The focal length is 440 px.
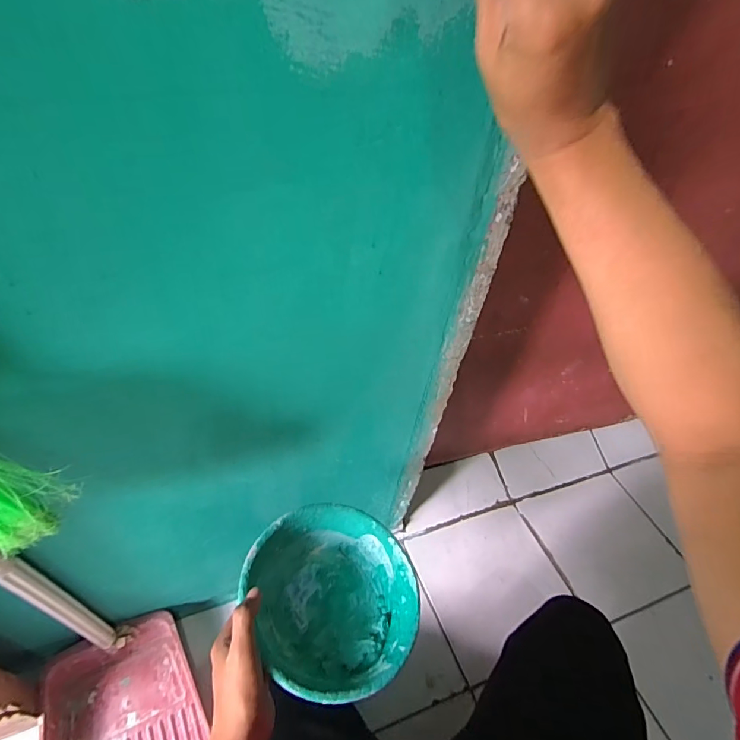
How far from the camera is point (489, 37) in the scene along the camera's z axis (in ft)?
0.87

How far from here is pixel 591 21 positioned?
0.23 metres

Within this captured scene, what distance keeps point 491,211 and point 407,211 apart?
9.7 cm

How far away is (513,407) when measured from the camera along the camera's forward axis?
1017mm

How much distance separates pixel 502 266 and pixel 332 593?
546 mm

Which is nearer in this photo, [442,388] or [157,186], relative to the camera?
[157,186]

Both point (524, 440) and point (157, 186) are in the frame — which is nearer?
point (157, 186)

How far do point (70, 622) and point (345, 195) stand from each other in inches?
29.93

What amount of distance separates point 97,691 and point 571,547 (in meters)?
1.03

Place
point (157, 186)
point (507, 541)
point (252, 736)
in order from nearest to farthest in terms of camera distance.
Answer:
point (157, 186) → point (252, 736) → point (507, 541)

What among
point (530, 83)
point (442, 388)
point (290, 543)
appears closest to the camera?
point (530, 83)

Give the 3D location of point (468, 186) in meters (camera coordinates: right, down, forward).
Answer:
(0.086, -0.161, 0.406)

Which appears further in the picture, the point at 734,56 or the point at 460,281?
the point at 734,56

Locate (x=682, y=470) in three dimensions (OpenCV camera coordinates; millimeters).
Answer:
(208, 68, 305)

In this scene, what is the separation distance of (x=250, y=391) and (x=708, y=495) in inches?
15.64

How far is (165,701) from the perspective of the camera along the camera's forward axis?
786 millimetres

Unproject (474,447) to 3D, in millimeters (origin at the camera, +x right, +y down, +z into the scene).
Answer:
(244, 185, 1057)

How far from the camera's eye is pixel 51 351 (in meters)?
0.36

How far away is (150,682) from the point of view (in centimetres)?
80.2

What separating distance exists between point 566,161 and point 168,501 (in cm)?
57.8

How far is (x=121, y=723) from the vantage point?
763 millimetres

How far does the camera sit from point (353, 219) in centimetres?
38.5

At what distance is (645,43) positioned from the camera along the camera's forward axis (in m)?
0.55
